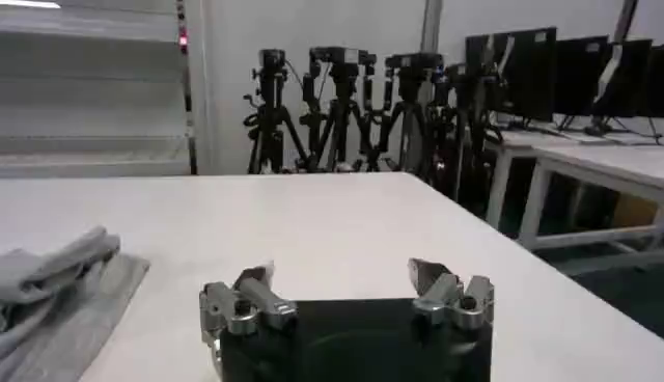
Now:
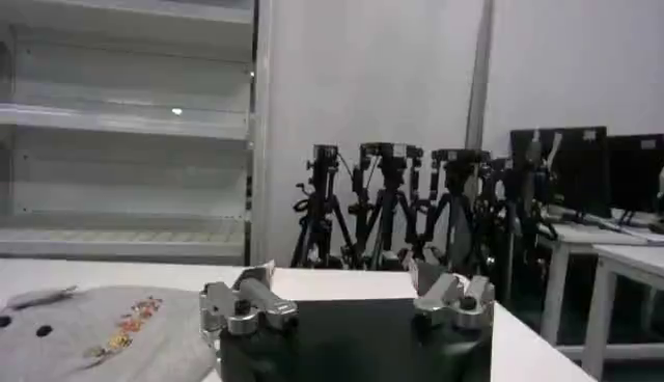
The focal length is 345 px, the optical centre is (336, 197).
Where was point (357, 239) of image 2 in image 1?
[311, 151]
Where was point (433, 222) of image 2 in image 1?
[387, 133]
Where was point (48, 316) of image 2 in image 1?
out of view
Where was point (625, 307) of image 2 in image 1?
[556, 206]
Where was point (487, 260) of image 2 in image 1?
[437, 166]
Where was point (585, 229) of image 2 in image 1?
[529, 135]
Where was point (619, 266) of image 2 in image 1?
[555, 164]
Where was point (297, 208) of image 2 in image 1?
[246, 122]
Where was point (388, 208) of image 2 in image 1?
[341, 118]
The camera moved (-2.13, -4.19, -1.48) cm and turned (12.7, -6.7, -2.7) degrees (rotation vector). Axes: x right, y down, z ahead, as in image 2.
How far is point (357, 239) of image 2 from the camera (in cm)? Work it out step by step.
Match in image 1: (311, 151)
Lens distortion: small
Corrected for the turn = (311, 151) rotated by (-12.7, 6.7, 2.7) degrees = (352, 228)
Parallax in y = 228 - 239 = -11 px
Pixels from centre = 228 - 197 = 31 px
Depth = (focal length * move down - pixels from centre * move ahead) / parallax = (345 * (-4.19) - 31 * (-1.48)) / (-11) = (-1445.55 - (-45.88)) / (-11) = -1399.67 / (-11) = 127.2 cm
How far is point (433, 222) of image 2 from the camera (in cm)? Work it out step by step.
Match in image 1: (387, 133)
Lens distortion: small
Corrected for the turn = (387, 133) rotated by (-12.7, 6.7, 2.7) degrees = (429, 213)
Parallax in y = 213 - 222 = -9 px, too small to triangulate
Depth by eye ~ 143.2 cm
